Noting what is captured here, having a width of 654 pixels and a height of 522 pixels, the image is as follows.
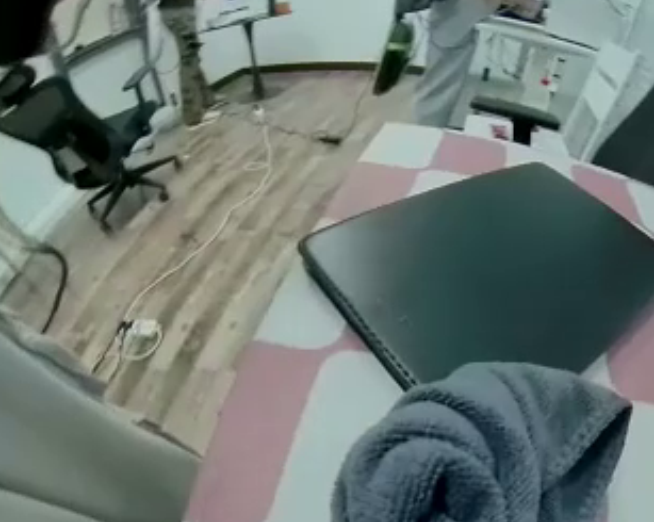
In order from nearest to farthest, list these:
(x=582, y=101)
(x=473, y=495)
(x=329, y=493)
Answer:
(x=473, y=495) < (x=329, y=493) < (x=582, y=101)

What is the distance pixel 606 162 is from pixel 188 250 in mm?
1620

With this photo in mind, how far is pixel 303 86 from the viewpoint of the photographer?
318.2 centimetres

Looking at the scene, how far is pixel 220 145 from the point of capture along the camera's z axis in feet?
7.83

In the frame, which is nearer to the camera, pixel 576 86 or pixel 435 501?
pixel 435 501

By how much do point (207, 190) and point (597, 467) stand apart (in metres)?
2.09

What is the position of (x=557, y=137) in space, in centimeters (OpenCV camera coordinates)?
(85.7, -56.1, 110.3)

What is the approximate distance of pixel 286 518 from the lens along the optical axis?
3.84 inches

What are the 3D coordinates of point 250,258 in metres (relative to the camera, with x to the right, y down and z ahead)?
(-0.325, -0.014, 1.455)

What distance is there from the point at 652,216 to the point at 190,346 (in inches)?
51.27

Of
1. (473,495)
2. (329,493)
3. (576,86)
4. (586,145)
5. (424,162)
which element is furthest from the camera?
(576,86)

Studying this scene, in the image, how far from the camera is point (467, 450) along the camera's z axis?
0.07 meters

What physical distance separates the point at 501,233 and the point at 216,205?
1.79 m

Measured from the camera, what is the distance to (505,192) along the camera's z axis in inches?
8.21

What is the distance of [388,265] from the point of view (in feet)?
0.54

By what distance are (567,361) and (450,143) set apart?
24.7cm

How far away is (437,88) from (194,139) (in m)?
1.84

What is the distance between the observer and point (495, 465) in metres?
0.06

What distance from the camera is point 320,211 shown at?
5.324 ft

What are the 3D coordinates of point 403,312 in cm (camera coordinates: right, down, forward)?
(3.4, 2.2, 14.2)

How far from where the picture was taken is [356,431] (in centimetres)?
11.7

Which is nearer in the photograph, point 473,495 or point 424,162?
point 473,495

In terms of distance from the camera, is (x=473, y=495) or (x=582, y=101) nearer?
(x=473, y=495)
